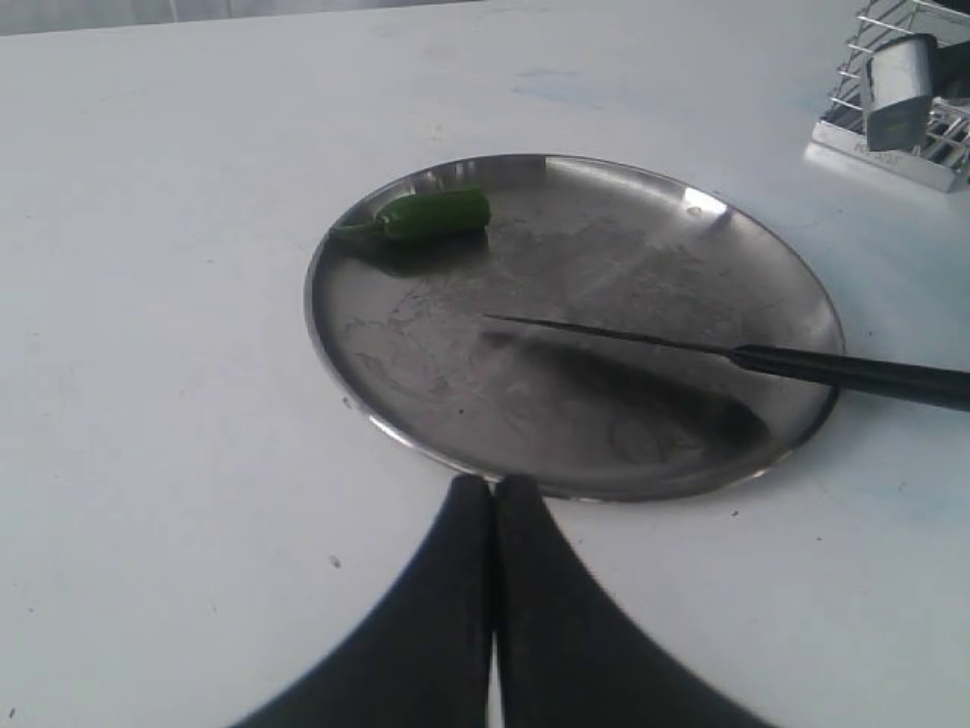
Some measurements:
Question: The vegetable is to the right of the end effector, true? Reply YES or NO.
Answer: NO

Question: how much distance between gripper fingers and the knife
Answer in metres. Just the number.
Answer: 0.246

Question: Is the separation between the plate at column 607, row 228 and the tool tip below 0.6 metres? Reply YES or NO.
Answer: YES

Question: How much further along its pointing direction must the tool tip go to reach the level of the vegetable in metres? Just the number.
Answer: 0.294

